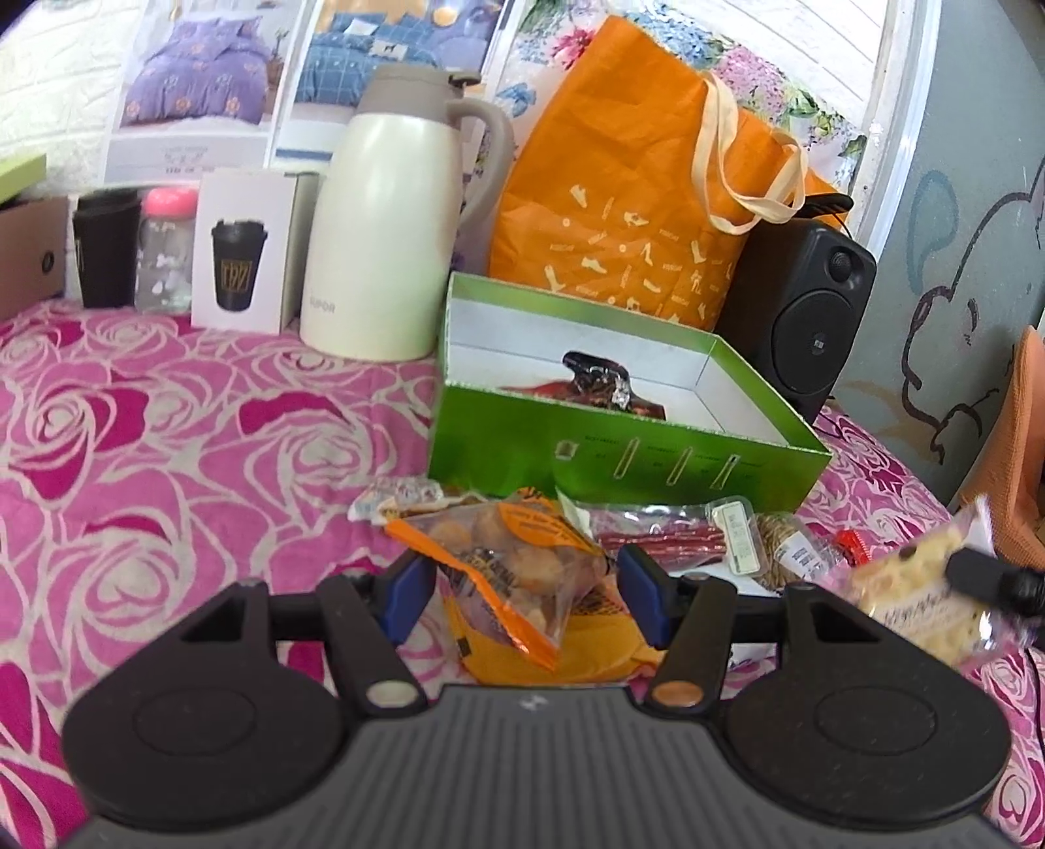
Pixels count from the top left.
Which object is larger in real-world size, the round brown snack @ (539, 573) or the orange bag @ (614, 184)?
orange bag
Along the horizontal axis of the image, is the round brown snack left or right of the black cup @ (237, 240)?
right
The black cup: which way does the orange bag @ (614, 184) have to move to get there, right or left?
left
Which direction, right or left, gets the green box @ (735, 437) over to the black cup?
left
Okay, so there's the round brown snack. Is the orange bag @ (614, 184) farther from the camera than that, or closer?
farther
